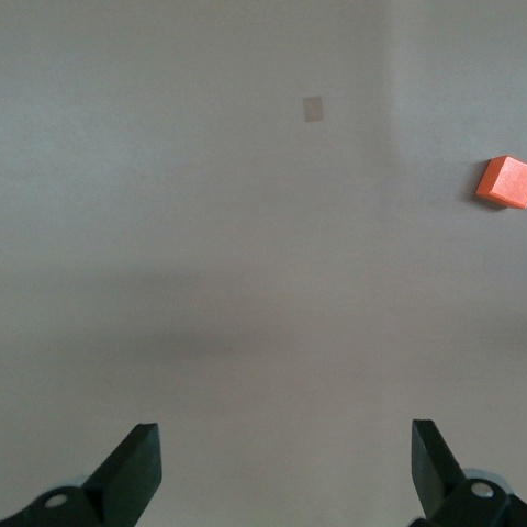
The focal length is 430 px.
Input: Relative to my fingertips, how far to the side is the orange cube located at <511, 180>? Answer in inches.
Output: 9.4 in to the right
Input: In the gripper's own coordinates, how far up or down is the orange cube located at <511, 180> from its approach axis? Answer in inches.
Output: 5.3 in up
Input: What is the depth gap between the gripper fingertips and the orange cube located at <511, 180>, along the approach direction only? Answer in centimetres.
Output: approximately 34.4 cm
